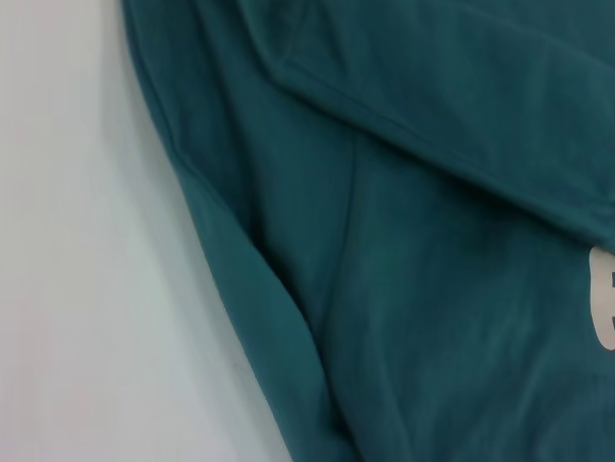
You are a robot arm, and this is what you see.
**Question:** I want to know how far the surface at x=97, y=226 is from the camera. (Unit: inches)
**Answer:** 7.5 inches

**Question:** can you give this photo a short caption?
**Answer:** teal fabric on a white surface

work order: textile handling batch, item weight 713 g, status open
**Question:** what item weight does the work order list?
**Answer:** 713 g

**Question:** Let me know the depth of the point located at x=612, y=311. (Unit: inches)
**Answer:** 10.9 inches

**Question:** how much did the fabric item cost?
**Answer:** can't tell from the photo

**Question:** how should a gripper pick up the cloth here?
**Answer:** pinch a raised fold gently and lift slowly

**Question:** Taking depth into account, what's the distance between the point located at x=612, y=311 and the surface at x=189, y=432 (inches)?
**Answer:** 7.7 inches

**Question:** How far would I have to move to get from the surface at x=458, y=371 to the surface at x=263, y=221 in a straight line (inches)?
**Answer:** 3.5 inches

